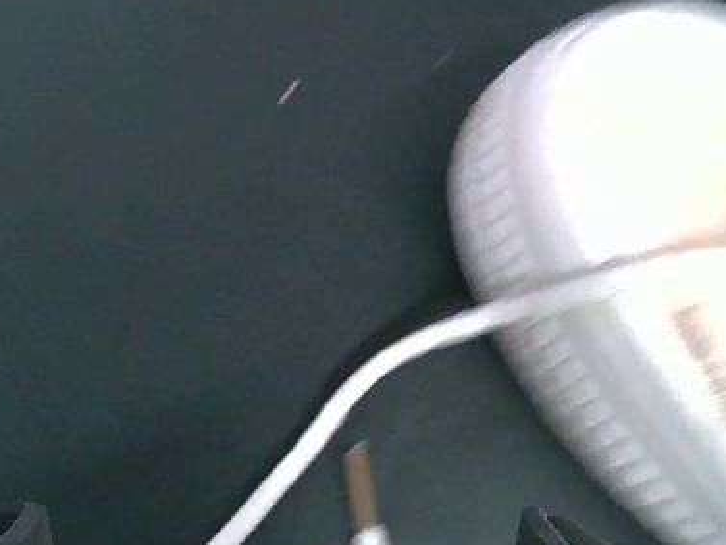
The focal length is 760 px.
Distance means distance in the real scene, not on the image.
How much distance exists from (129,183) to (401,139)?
0.07 metres

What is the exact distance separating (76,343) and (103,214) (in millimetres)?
35

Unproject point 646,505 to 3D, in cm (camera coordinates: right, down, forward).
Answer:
(6.1, 5.1, 17.1)

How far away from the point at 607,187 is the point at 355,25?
100mm

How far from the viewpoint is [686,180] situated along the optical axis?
0.17 m

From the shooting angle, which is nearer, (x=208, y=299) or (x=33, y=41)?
(x=208, y=299)

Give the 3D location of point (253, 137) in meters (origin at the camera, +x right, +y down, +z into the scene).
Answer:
(-0.030, -0.037, 0.205)

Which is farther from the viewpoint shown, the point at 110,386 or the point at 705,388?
the point at 110,386

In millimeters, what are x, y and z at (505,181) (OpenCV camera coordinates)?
(31, -20, 171)

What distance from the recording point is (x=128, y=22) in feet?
0.70

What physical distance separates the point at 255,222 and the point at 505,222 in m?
0.06

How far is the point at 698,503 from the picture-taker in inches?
6.13

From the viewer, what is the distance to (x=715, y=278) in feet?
0.49

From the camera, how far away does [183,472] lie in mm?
168

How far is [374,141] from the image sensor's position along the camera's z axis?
0.21 metres

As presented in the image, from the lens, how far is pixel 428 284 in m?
0.20

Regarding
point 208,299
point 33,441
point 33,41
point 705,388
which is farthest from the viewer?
point 33,41

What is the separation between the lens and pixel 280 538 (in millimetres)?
166

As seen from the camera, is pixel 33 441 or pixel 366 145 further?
pixel 366 145

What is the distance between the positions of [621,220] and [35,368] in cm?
13.4

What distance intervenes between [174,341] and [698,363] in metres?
0.11

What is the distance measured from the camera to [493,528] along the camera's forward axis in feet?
0.57

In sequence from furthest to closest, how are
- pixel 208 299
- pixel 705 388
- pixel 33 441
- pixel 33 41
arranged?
pixel 33 41, pixel 208 299, pixel 33 441, pixel 705 388
